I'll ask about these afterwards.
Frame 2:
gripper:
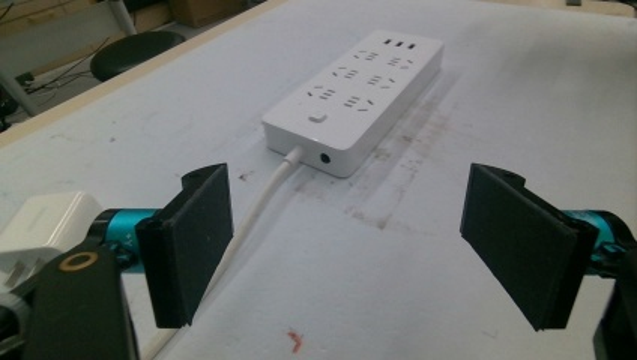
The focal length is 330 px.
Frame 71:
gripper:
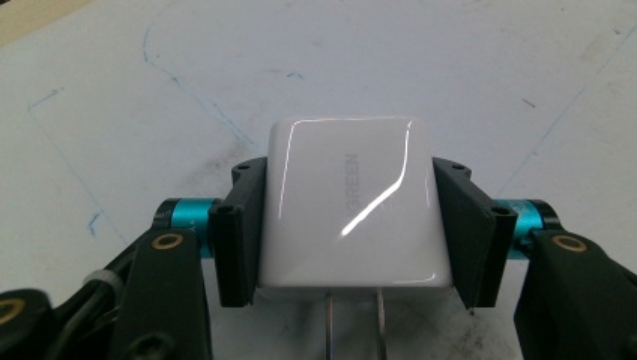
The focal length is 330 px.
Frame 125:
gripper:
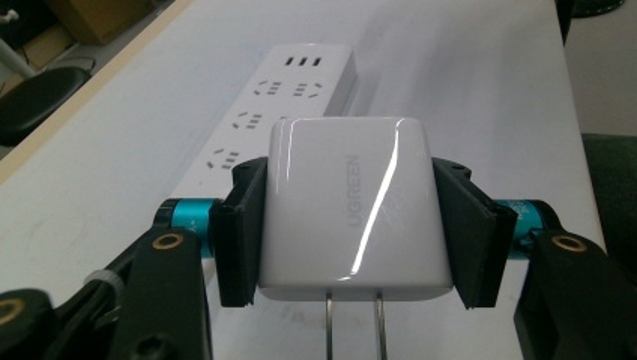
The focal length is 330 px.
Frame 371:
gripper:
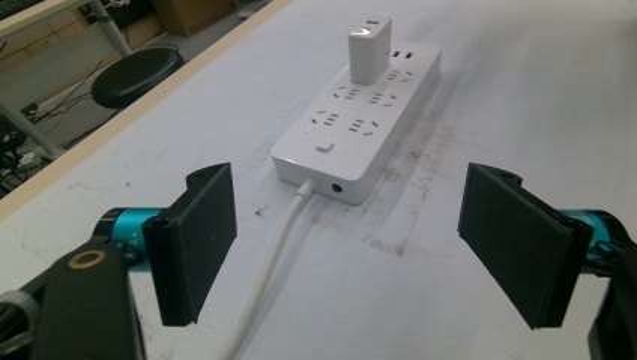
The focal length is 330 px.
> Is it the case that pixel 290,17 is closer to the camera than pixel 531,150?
nope
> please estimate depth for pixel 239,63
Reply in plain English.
Depth: 495 mm.
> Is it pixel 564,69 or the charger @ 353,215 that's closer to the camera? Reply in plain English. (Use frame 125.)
The charger @ 353,215 is closer to the camera.
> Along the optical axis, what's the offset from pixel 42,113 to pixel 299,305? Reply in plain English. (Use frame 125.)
Looks like -754 mm.
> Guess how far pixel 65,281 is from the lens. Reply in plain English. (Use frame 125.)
The camera is 241 mm from pixel 65,281.
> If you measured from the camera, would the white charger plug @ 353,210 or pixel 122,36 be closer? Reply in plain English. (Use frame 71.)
That's the white charger plug @ 353,210.
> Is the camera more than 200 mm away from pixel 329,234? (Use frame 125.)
nope
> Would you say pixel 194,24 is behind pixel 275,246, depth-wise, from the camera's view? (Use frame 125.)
yep
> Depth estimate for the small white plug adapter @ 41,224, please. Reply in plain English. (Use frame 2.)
Looks like 209 mm.
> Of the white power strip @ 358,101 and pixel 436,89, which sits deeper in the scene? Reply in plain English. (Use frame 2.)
It's pixel 436,89.
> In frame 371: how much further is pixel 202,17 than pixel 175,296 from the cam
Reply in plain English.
2984 mm, approximately.
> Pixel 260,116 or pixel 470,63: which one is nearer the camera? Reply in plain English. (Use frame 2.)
Pixel 260,116 is closer to the camera.
